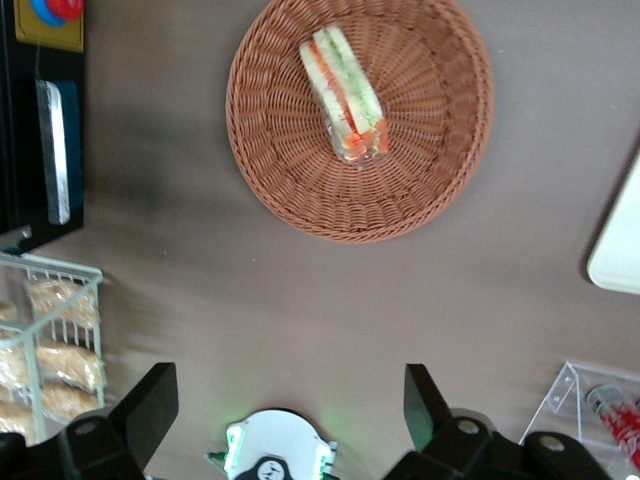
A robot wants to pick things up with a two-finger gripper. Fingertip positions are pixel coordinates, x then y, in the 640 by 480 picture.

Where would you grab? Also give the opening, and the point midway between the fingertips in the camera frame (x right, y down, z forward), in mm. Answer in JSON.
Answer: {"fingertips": [[318, 113], [382, 88]], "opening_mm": 67, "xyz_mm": [27, -144, 386]}

